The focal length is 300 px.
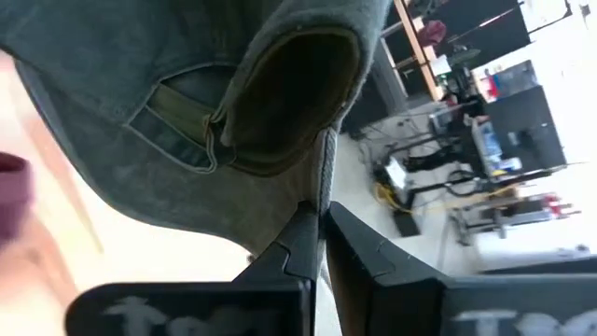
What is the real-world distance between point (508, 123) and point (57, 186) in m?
3.180

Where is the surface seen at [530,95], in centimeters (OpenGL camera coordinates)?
(201.0, 61.9, -256.1)

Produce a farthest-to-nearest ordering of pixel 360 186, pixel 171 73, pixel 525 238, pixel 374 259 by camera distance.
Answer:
1. pixel 525 238
2. pixel 360 186
3. pixel 171 73
4. pixel 374 259

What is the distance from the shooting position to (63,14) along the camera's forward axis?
176mm

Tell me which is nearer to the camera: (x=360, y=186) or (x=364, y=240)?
(x=364, y=240)

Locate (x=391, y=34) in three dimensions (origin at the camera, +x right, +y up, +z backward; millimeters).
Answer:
(880, 1232, -2770)

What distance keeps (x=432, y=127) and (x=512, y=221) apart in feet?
6.462

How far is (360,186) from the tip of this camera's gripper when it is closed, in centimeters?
261.8

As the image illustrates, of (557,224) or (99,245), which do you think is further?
(557,224)

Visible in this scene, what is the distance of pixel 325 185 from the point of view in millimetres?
104

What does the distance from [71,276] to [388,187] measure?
2.834 meters

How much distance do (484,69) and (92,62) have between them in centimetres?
364.3

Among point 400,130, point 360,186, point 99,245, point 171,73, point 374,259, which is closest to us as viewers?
point 374,259

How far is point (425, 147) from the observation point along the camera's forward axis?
3.292 metres

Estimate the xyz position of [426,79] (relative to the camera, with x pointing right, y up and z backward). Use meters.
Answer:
(1.127, 0.758, -2.589)

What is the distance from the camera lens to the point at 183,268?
17.26 inches

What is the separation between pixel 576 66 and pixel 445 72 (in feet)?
4.966

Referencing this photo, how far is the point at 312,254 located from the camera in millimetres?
68

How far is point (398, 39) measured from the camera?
9.029 feet

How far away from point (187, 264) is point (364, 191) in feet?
7.744

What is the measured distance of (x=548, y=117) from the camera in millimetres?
2511

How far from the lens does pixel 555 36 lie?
297.0cm

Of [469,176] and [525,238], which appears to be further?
[525,238]

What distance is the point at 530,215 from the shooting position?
393.6 centimetres

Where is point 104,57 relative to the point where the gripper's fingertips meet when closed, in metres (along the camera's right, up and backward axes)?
(-0.127, 0.086, -0.074)

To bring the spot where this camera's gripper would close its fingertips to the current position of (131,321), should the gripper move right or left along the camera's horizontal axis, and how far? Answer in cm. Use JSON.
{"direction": "left", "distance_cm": 3.0}

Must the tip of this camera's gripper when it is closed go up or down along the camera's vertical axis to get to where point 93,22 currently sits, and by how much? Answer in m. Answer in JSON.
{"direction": "up", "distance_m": 0.107}
